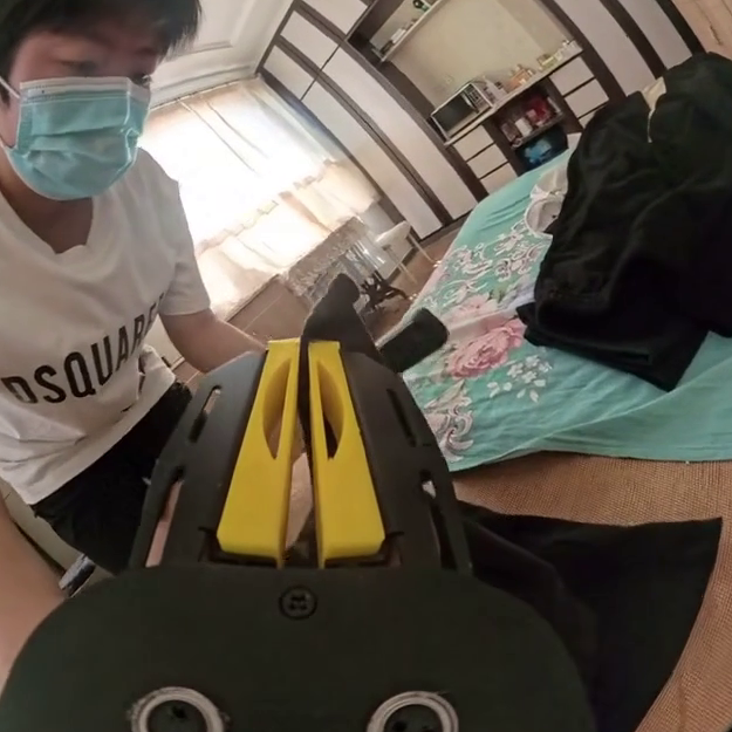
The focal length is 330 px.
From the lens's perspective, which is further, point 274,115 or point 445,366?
point 274,115

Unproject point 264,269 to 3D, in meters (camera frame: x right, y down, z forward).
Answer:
(-0.750, -0.724, 2.317)

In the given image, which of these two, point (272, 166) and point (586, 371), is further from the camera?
point (272, 166)

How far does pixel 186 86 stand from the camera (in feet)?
6.393

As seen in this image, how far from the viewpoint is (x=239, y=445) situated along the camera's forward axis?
0.075 metres

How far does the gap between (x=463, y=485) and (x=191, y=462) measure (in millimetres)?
290

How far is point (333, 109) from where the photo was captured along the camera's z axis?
9.145 ft

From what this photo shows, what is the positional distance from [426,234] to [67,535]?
12.665ft

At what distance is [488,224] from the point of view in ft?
2.778

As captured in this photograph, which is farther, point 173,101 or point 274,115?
point 274,115

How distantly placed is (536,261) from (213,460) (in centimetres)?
60.1

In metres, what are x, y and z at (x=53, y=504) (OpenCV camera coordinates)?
(-0.426, 0.210, 0.301)

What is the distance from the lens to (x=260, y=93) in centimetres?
259.0

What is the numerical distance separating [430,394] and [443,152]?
10.380 ft

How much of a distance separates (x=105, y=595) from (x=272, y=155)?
3.293 m

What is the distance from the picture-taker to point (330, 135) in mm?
3035

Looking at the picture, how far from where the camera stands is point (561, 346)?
1.114 ft

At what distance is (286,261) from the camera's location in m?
2.449

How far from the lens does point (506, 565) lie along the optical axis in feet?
0.676

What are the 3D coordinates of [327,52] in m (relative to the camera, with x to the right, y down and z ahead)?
(-0.195, -3.026, 2.303)

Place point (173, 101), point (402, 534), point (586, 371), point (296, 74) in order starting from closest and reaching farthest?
point (402, 534) → point (586, 371) → point (173, 101) → point (296, 74)

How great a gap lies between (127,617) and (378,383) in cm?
8.5

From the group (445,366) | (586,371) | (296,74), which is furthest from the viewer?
(296,74)
